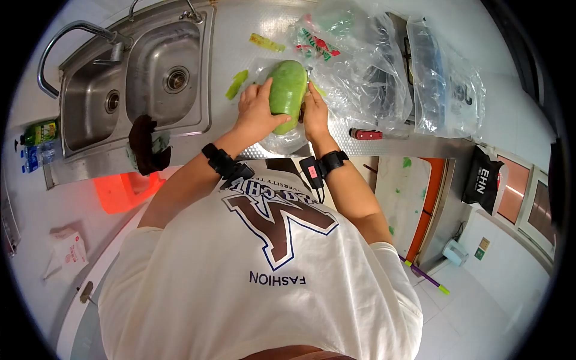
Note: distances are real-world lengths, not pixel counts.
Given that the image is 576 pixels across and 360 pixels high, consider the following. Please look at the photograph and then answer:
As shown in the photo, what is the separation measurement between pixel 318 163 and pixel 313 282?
0.832 ft

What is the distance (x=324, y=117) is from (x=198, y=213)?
31.9 cm

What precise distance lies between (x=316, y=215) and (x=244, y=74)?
1.288 feet

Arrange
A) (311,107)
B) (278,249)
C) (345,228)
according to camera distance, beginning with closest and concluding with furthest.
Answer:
(278,249) → (345,228) → (311,107)

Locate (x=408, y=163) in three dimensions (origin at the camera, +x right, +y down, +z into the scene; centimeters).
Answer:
(75.7, -14.0, 91.4)

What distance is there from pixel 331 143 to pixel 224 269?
31.1cm

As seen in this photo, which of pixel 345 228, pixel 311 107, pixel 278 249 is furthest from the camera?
pixel 311 107

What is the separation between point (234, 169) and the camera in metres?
0.329

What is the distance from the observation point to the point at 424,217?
2.863 feet

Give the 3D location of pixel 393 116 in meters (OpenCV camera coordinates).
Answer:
(0.299, -0.189, 0.405)

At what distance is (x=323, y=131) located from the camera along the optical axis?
37.6 centimetres

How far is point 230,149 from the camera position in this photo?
12.07 inches

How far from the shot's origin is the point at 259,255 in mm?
191

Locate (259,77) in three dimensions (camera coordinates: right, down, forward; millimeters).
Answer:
(-58, -272, 397)

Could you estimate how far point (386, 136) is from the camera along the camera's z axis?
0.539 metres

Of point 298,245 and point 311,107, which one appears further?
point 311,107

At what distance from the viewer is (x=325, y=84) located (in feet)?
1.468

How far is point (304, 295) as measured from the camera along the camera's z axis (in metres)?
0.170

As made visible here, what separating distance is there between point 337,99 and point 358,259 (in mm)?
441

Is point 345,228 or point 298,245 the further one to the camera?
point 345,228

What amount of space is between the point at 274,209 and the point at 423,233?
3.824 feet

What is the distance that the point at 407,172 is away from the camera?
0.934 m
